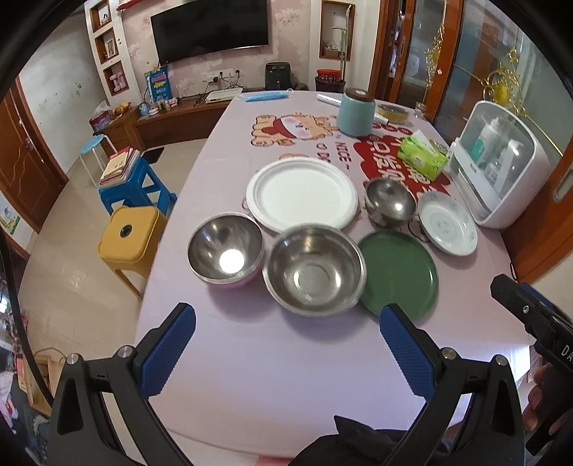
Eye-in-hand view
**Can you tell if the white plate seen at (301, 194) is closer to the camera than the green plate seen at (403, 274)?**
No

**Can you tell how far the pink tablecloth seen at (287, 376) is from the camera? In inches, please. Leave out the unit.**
11.0

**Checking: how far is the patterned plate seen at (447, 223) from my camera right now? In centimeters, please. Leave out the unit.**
41.7

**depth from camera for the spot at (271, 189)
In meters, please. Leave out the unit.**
0.472

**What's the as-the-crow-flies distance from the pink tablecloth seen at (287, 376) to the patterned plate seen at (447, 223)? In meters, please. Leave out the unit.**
0.472

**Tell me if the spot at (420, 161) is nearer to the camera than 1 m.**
Yes

